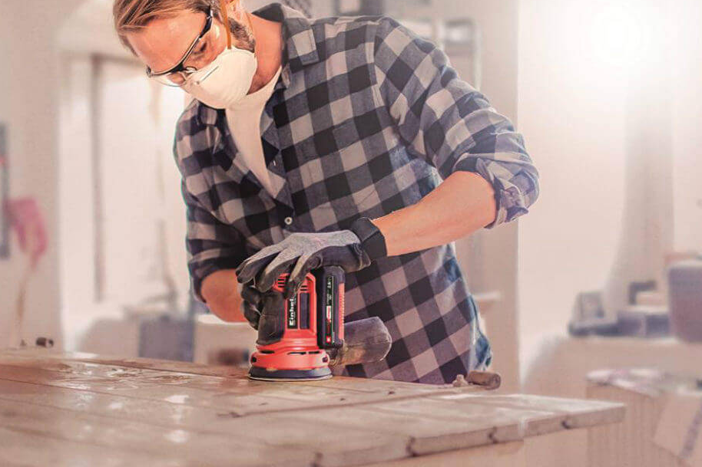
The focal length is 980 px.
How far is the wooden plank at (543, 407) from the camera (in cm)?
119.1
